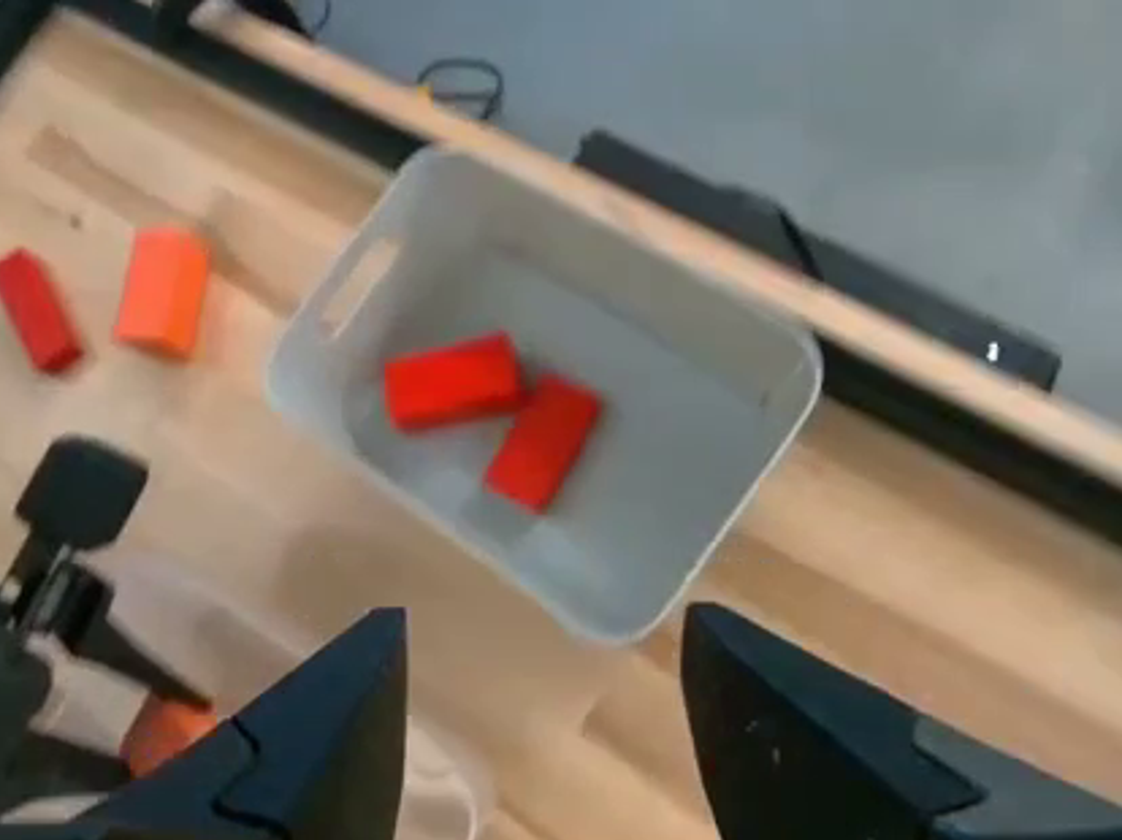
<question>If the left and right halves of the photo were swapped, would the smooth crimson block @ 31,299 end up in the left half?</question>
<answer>no</answer>
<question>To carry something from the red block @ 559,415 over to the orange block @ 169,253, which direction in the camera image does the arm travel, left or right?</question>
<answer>left</answer>
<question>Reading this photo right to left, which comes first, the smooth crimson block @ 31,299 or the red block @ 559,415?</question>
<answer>the red block</answer>
